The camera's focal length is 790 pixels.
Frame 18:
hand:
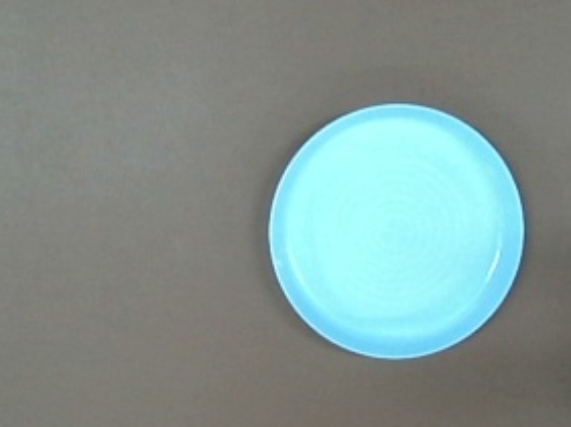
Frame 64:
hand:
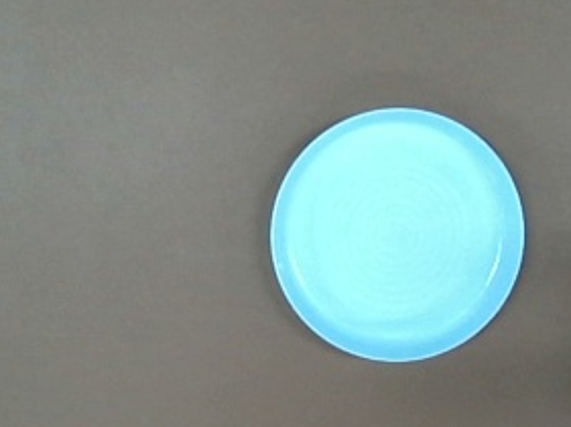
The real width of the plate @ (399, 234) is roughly 0.188m.
